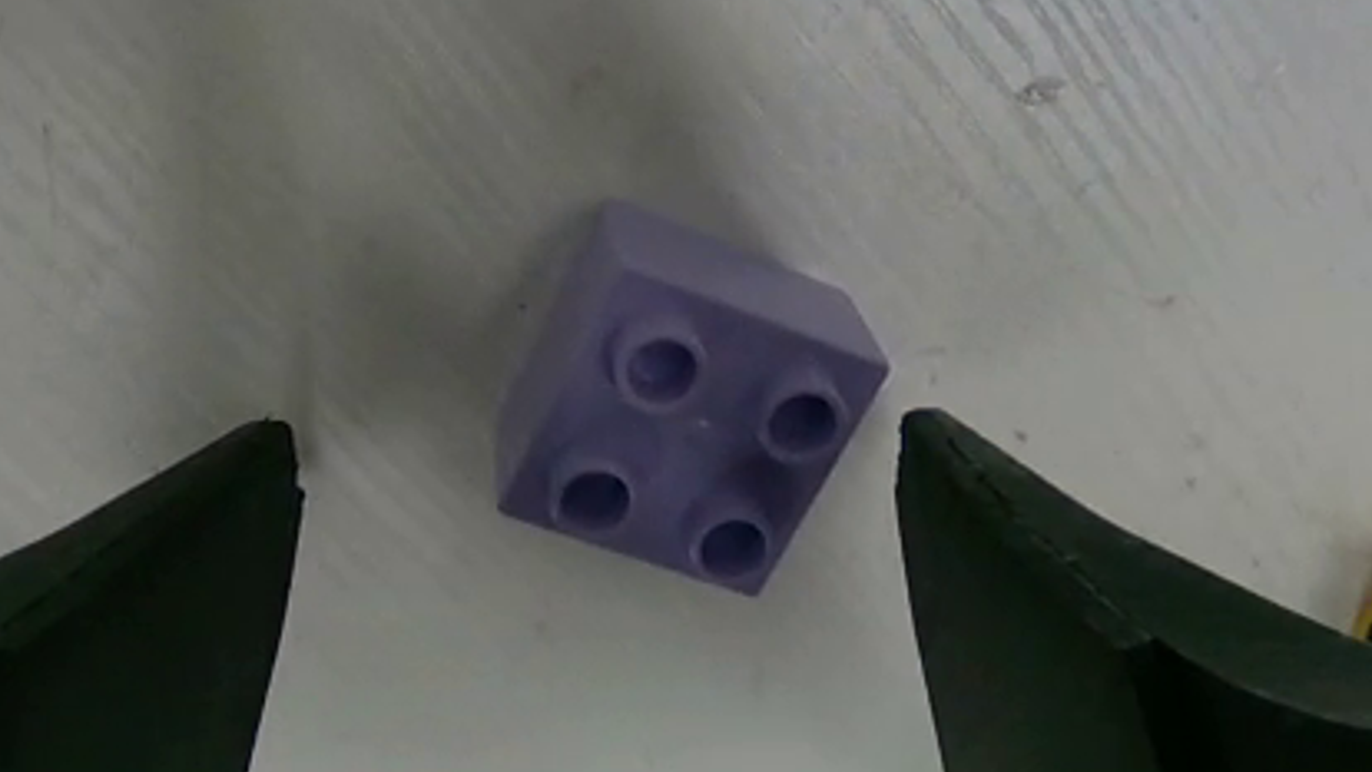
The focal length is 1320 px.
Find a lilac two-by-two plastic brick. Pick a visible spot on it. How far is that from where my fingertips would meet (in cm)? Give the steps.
Where the fingertips would meet: pixel (596, 444), depth ~ 14.9 cm
Lilac two-by-two plastic brick: pixel (690, 395), depth ~ 12.9 cm
Forward = object depth - fingertip depth = 12.9 - 14.9 = -2.0 cm
Right of the fingertips ~ 1.0 cm
Down from the fingertips ~ -0.7 cm
Distance = sqrt(forward**2 + right**2 + down**2) = sqrt((-2.0)**2 + 1.0**2 + (-0.7)**2) = 2.3 cm
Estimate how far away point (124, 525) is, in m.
0.108
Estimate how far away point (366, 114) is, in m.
0.136
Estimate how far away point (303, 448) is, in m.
0.151
